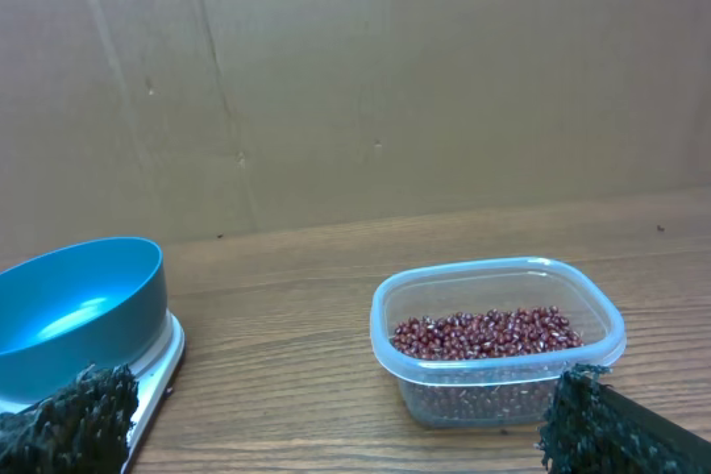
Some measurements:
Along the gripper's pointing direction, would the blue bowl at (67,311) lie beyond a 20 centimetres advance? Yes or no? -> Yes
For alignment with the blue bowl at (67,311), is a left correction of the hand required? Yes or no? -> Yes
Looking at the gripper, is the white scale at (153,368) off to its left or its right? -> Left
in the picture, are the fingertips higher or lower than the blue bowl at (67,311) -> Lower
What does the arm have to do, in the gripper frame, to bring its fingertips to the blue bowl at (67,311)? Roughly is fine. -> 0.27 metres left / 0.17 metres down / 0.27 metres forward
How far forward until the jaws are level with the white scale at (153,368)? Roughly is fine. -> 0.21 metres
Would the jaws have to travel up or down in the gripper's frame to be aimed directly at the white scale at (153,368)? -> Down
